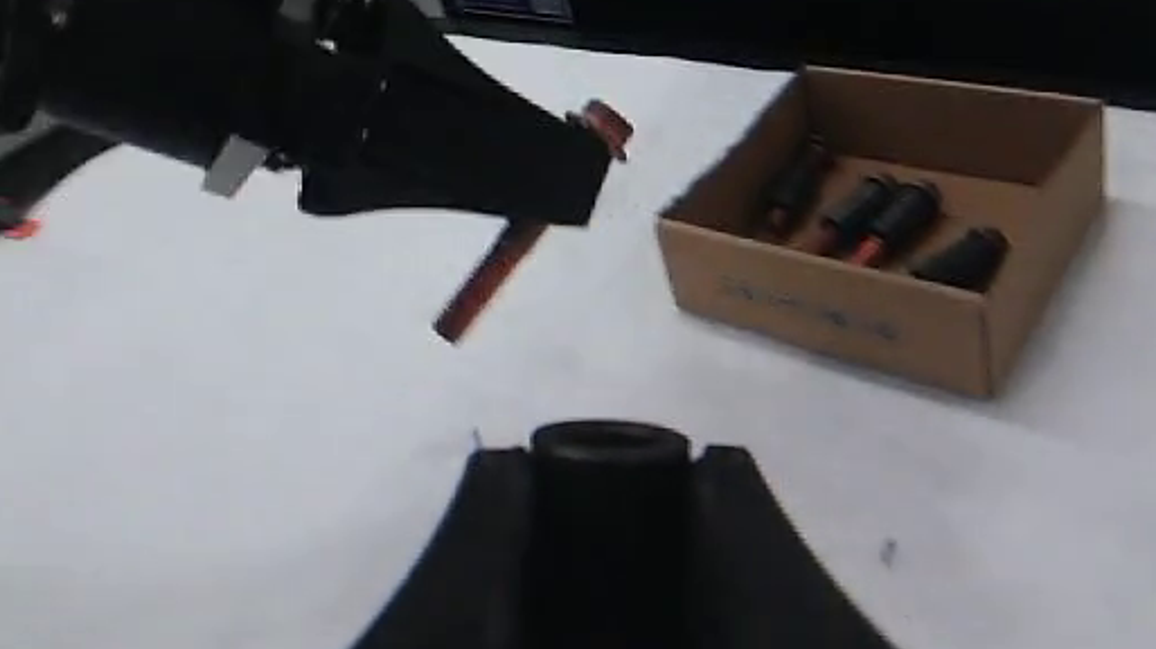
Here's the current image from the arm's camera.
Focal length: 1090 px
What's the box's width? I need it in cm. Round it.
Approximately 16 cm.

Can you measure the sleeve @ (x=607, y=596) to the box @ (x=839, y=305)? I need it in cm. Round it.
Approximately 36 cm.

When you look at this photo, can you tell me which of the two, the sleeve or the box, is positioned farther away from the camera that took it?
The box.

